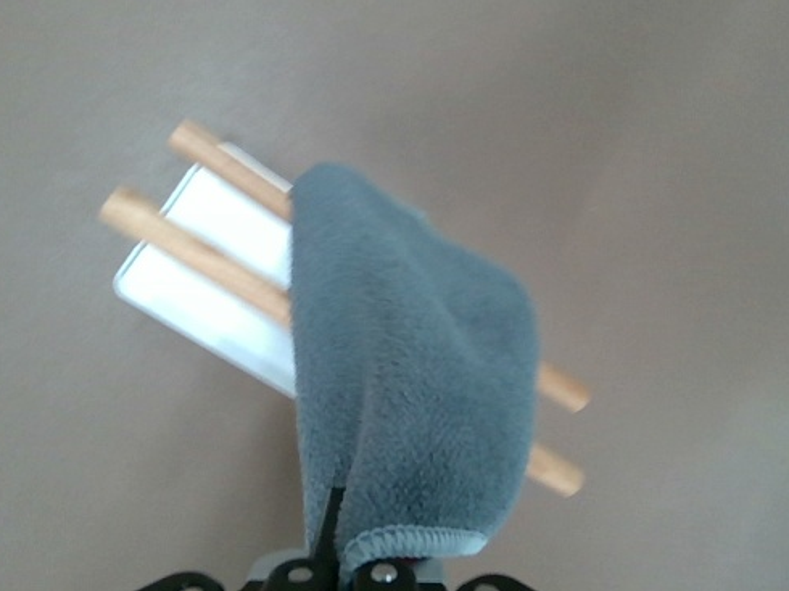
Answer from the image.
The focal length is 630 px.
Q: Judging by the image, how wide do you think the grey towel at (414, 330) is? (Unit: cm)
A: 6.6 cm
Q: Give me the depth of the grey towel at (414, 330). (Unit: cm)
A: 16.2 cm
